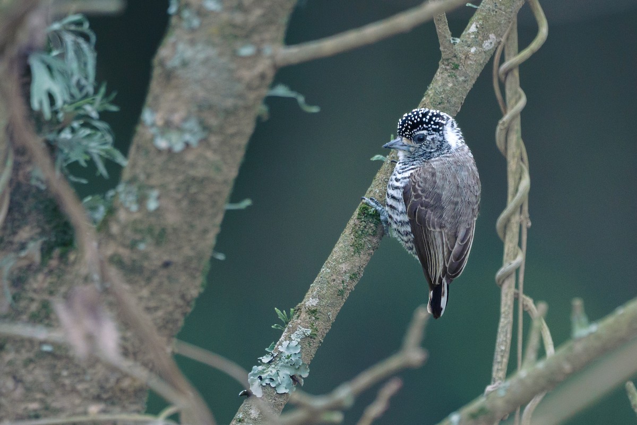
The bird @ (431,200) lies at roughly 0.415 m from the camera.
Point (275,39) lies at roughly 0.242 m from the camera.
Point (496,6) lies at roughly 0.347 m from the camera.
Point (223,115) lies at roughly 0.241 m from the camera.
